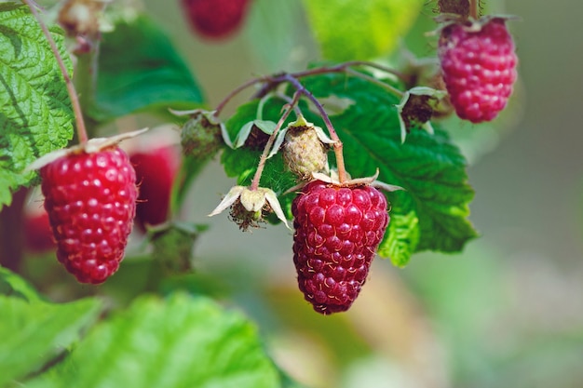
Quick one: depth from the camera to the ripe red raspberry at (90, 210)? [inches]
9.7
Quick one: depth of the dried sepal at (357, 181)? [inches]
10.3
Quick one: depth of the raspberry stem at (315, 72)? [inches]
10.8
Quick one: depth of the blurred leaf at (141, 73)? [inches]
14.0
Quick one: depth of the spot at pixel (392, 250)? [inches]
10.9
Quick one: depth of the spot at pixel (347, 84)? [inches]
11.5
